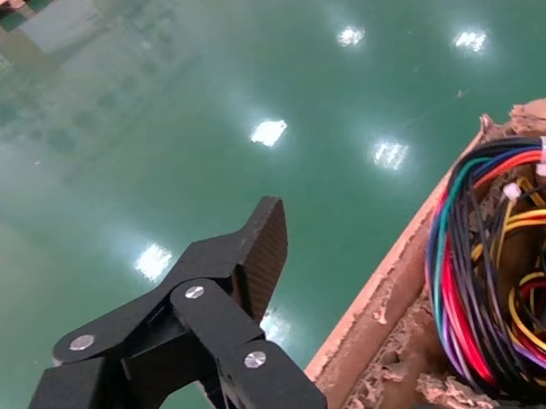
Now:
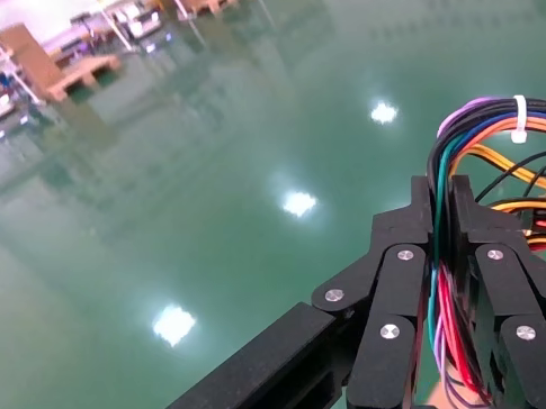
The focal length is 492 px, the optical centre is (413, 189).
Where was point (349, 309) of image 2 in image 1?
on the gripper
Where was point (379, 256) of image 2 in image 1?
on the gripper
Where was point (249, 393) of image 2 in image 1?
on the gripper
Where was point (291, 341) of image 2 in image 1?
on the gripper
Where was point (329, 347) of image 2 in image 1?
on the gripper
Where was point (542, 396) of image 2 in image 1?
on the gripper
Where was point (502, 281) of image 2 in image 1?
on the gripper
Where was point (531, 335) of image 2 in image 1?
on the gripper
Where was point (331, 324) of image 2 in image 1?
on the gripper
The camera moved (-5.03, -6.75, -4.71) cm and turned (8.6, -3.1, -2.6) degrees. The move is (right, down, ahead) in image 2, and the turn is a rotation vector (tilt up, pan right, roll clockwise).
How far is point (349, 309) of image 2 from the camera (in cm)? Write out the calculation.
Match in image 1: it moves with the camera, so can't triangulate
Estimated depth ≈ 10.5 cm
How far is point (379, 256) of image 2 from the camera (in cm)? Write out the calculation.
Match in image 1: it moves with the camera, so can't triangulate
Estimated depth ≈ 12.4 cm
